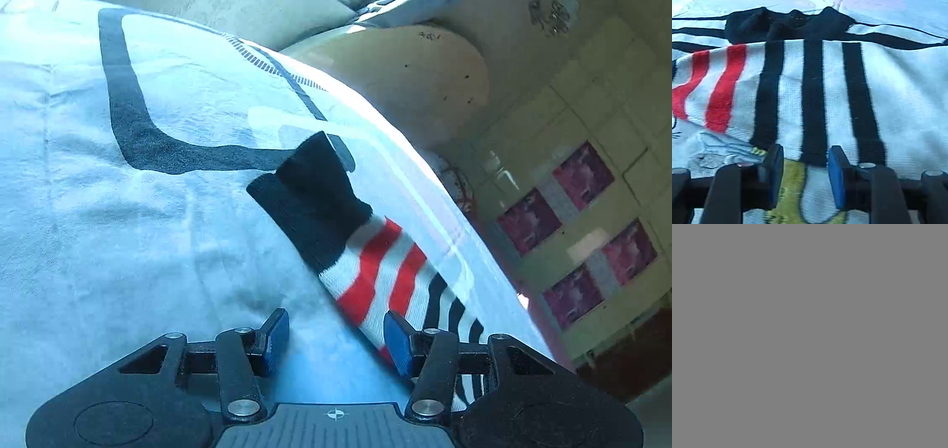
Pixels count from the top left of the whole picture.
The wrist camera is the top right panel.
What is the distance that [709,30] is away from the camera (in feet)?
1.178

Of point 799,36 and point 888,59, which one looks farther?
point 799,36

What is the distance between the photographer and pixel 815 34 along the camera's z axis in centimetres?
33.6

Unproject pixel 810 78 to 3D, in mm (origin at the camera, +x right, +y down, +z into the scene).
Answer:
(0, -29, 267)

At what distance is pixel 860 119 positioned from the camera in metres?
0.231

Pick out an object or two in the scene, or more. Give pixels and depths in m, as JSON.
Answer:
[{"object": "small white sweater", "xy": [856, 96], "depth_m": 0.249}]

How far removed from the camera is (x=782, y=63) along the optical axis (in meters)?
0.286

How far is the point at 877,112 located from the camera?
236 millimetres

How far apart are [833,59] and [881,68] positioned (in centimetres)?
4.5

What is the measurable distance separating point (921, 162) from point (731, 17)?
0.974 feet

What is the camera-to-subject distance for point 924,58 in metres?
0.286

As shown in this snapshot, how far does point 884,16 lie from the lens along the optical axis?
0.375 m

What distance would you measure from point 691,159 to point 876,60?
0.181m

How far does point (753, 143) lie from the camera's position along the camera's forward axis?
21.7 centimetres

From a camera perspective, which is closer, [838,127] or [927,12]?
[838,127]

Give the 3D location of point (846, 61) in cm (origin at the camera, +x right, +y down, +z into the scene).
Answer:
(3.4, -4.6, 27.9)

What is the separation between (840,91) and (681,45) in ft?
0.658

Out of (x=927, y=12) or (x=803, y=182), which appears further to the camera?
(x=927, y=12)
